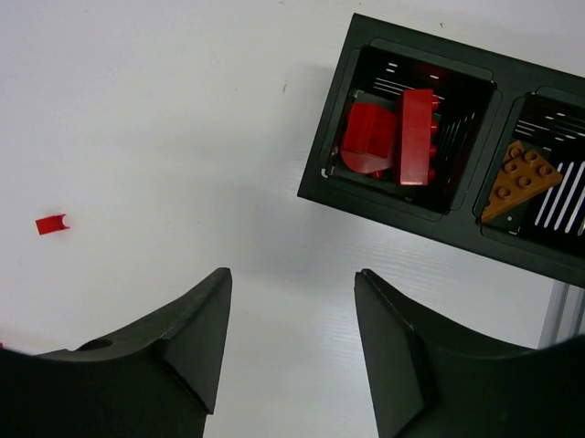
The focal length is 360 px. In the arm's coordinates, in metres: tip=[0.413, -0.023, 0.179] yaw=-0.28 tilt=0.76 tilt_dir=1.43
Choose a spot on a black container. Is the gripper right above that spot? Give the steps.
Black container: pixel (498, 99)
Spot straight below the gripper: (322, 225)
Offset right in the image ~ 0.103 m
Offset up in the image ~ 0.082 m
Image right, in the arm's axes = (cos(yaw), sin(yaw)) = (cos(-0.28), sin(-0.28)) = (0.961, -0.276)
Image up, in the arm's axes = (-sin(yaw), cos(yaw)) = (0.276, 0.961)
Move = offset right * image right + offset up * image up = 0.103 * (0.961, -0.276) + 0.082 * (0.276, 0.961) = (0.122, 0.050) m
New position = tip + move = (0.413, -0.023) + (0.122, 0.050) = (0.535, 0.027) m
Distance to move = sqrt(0.122**2 + 0.050**2) = 0.132 m
Lined up (within 0.02 m)? 0.132 >= 0.02, so no
